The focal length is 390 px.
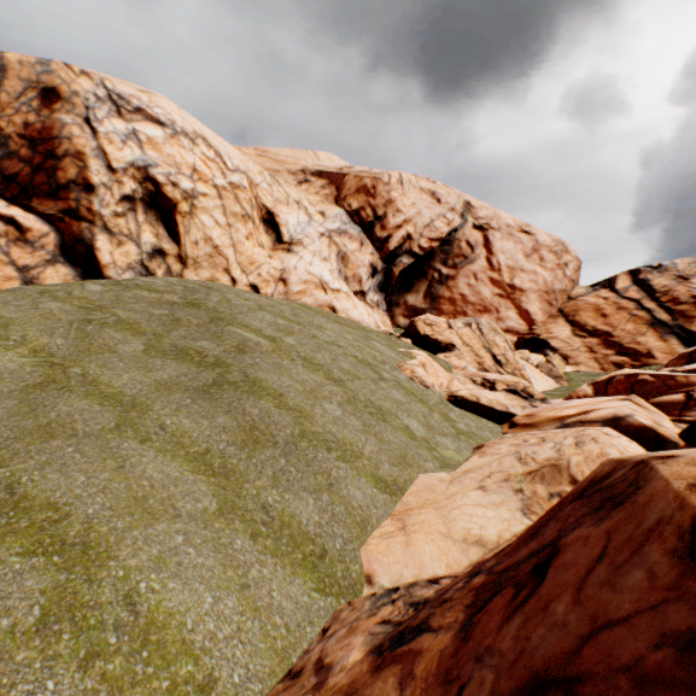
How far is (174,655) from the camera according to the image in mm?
4595

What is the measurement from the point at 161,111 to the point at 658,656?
27807mm

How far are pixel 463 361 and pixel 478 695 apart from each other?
2185 centimetres

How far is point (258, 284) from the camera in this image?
2614 centimetres

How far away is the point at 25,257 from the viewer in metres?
16.9

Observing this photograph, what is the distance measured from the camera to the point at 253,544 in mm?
6766

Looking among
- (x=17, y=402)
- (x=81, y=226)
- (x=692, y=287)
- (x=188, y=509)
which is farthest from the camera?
(x=692, y=287)

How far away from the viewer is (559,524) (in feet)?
11.9

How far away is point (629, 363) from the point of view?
108 feet

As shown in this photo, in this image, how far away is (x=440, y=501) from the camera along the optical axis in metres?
9.13

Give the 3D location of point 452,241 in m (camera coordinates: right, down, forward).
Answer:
(10.42, -10.53, 39.11)

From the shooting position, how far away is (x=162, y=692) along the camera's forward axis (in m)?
4.23

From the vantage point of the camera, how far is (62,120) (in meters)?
18.4

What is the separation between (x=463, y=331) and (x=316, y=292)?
35.4 feet

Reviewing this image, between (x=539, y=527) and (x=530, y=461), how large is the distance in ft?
20.4

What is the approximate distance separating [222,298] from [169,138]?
11.3 m

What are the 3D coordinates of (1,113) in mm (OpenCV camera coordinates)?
(-16297, -10992, 18062)

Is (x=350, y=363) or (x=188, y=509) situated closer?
(x=188, y=509)

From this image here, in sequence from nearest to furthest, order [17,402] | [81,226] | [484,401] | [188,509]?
1. [188,509]
2. [17,402]
3. [484,401]
4. [81,226]

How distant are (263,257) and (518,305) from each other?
85.3 feet

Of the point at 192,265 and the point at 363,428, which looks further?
the point at 192,265

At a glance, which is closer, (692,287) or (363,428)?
(363,428)

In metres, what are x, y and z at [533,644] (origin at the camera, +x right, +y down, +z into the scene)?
(1.15, 1.84, 2.37)
